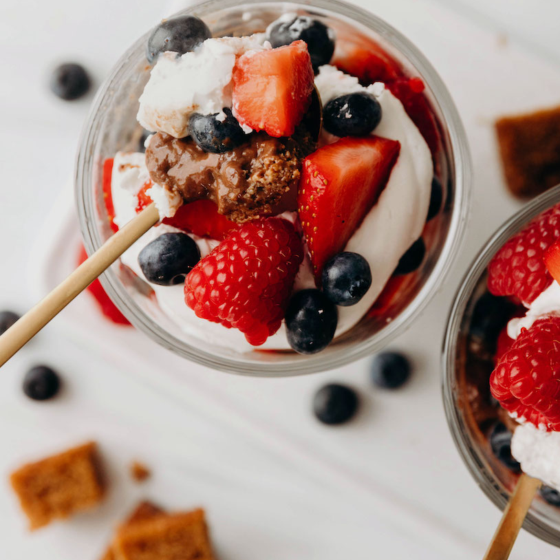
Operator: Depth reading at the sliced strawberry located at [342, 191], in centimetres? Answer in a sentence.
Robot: The depth is 25.7 cm.
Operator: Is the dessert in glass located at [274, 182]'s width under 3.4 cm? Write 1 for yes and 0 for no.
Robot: 0
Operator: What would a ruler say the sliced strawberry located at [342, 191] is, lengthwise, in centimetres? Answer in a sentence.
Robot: It comes to about 3.3 cm.
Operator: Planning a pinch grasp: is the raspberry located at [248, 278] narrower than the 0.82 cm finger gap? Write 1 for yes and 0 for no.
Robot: 0
